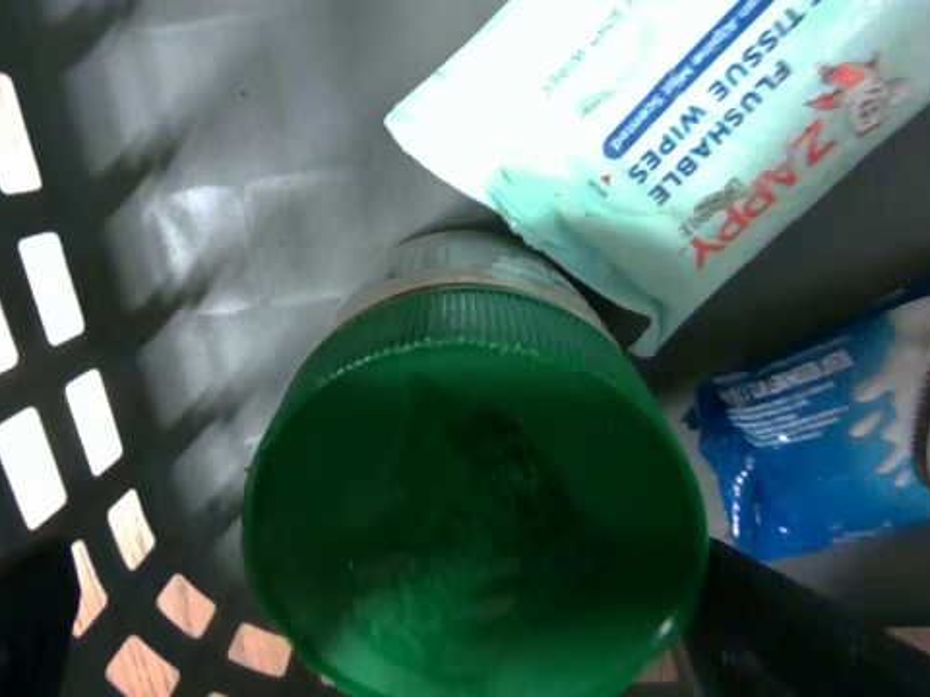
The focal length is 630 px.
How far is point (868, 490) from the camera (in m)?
0.139
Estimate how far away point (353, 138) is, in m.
0.153
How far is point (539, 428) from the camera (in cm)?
8.2
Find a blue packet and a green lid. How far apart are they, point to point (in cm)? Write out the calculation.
Blue packet: at (843, 428), depth ~ 13.6 cm
Green lid: at (477, 539), depth ~ 8.8 cm
Offset in the image plane ~ 8.8 cm
Depth offset = 13.6 - 8.8 = 4.8 cm
Straight-line distance = sqrt(offset in the image plane**2 + depth offset**2) = sqrt(8.8**2 + 4.8**2) = 10.0 cm
